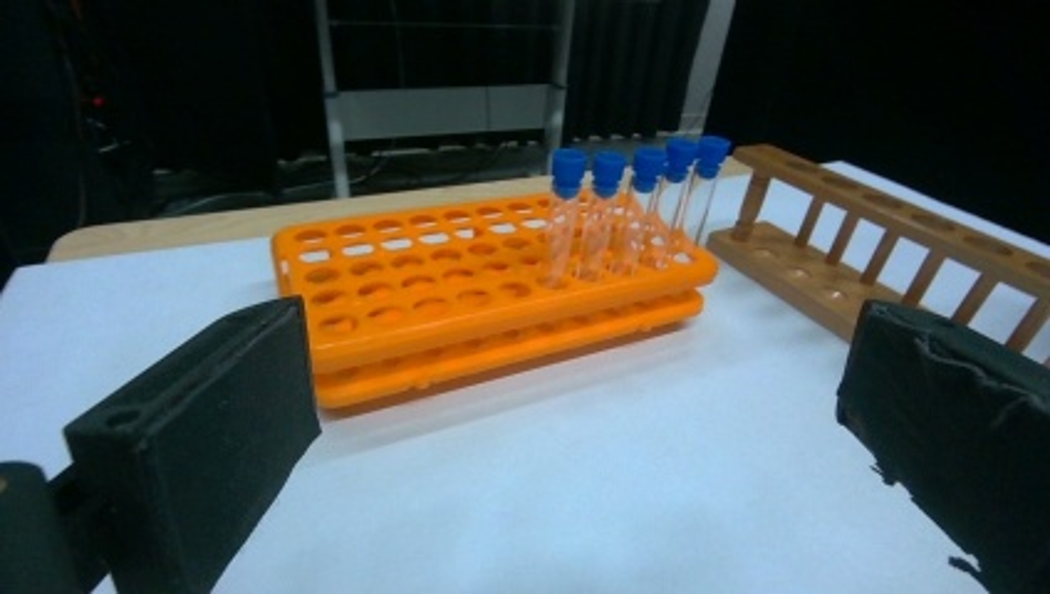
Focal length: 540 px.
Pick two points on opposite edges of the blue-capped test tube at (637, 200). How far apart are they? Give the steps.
Real size ~ 7.2 cm
Edge pixels: (619, 274), (651, 147)
Size in pixels = sqrt((651 - 619)**2 + (274 - 147)**2) = 131 px
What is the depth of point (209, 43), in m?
1.445
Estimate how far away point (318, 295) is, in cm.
26.9
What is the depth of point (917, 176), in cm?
111.0
